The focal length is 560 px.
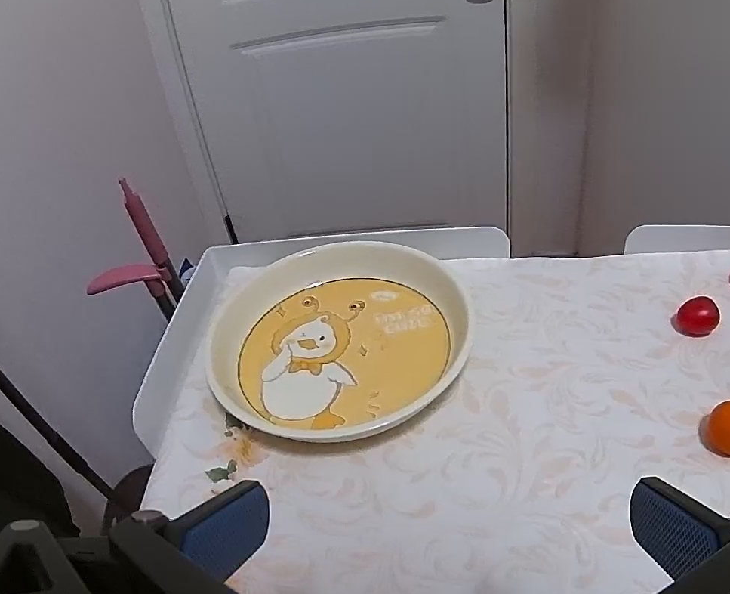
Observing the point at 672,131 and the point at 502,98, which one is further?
the point at 502,98

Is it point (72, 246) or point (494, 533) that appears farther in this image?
point (72, 246)

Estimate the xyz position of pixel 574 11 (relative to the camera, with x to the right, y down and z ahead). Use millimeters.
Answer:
(435, -648, 1079)

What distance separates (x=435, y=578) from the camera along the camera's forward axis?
0.285 meters

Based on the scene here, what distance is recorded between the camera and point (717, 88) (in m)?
0.556

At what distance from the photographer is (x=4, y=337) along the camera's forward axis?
2.495ft

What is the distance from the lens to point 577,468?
12.69 inches

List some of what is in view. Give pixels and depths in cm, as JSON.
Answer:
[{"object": "cream plate", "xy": [457, 317], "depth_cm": 41.8}]

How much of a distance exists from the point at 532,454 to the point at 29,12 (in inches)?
40.71

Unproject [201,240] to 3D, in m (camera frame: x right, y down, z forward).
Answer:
(-0.454, -0.160, 1.520)

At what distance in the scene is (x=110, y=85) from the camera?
1065 millimetres

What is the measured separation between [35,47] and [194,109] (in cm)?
54.9

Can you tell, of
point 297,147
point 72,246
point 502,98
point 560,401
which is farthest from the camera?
point 297,147

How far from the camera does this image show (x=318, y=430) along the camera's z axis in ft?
1.114

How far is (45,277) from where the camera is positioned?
0.875 meters

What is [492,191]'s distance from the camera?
55.94 inches

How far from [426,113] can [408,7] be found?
0.884 ft

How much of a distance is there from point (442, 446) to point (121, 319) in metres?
0.953
